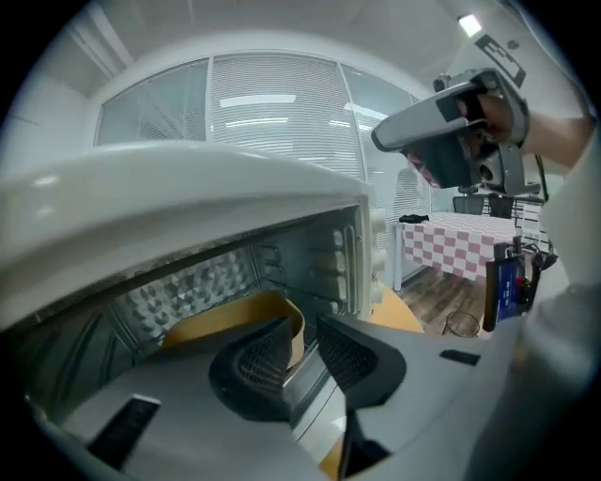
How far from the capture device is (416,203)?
1.281 m

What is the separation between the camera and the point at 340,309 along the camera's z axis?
0.222 m

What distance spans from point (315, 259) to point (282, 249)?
7.1cm

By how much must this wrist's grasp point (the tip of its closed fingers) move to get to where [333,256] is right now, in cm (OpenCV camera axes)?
(3.7, -3.2, 9.1)

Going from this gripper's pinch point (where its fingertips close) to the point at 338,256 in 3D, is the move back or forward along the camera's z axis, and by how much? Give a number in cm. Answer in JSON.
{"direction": "forward", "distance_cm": 8.6}

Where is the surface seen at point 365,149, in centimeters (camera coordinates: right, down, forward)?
(51.5, -74.7, 98.3)

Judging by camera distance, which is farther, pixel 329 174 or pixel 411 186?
pixel 411 186

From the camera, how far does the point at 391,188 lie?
113.1 centimetres

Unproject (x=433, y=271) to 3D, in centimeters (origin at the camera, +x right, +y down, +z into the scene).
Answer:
(175.4, 41.4, 147.8)

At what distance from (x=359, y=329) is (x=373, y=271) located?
146 millimetres

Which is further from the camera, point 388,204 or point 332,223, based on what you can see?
point 388,204

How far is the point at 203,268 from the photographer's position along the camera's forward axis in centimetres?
22.9

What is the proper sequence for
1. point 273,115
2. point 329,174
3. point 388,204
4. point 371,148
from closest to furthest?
point 329,174 → point 273,115 → point 371,148 → point 388,204

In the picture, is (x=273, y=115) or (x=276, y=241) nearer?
(x=276, y=241)

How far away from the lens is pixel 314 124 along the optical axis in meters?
0.827

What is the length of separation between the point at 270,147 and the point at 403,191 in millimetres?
1266

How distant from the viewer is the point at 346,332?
0.222 feet

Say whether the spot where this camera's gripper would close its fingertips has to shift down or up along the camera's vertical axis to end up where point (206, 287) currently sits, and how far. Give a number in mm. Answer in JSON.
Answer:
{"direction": "down", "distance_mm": 36}

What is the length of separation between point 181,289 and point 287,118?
42.33 inches

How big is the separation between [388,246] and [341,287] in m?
1.278

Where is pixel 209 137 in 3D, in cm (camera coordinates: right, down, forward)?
(-55.7, -62.4, 64.8)

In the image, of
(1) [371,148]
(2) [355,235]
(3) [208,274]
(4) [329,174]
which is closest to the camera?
(4) [329,174]

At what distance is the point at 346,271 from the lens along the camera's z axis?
19.6 centimetres

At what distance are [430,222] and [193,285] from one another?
156.7 centimetres

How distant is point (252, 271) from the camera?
1.050 feet

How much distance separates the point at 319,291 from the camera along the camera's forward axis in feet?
0.781

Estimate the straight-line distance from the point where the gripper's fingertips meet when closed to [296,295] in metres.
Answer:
0.177
